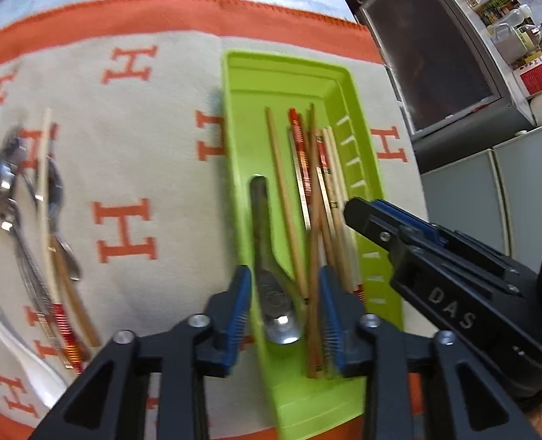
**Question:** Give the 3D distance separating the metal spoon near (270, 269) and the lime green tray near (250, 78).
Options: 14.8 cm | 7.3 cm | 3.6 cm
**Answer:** 14.8 cm

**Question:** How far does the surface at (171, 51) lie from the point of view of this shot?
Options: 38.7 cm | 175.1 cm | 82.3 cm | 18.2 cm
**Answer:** 18.2 cm

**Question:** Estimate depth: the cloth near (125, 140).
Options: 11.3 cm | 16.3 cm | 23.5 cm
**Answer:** 16.3 cm

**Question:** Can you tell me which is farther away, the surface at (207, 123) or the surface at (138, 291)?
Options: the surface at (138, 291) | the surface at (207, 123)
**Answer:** the surface at (207, 123)

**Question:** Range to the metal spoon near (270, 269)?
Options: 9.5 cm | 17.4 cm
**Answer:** 17.4 cm

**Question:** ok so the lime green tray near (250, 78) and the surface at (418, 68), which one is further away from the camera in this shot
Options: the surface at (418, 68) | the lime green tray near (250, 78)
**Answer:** the surface at (418, 68)

